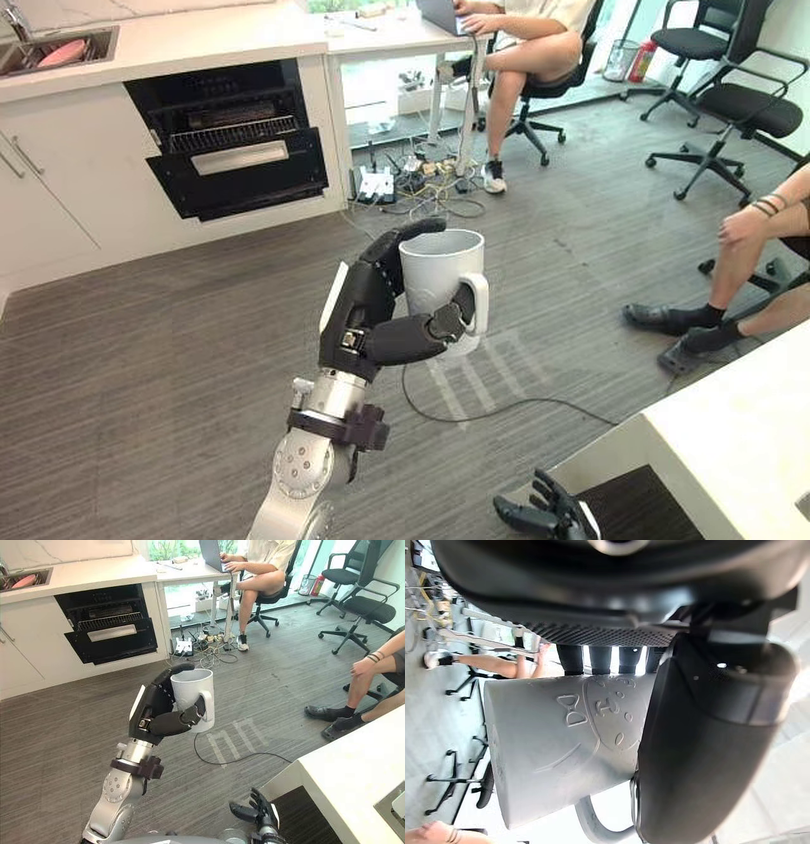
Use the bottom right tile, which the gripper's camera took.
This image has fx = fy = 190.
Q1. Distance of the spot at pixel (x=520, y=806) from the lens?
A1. About 0.078 m.

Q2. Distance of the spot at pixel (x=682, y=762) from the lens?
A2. About 0.057 m.

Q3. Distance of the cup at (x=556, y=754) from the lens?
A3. About 0.082 m.

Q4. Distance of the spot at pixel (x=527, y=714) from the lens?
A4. About 0.083 m.

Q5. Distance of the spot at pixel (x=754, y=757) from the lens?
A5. About 0.053 m.

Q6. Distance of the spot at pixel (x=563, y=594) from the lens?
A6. About 0.047 m.

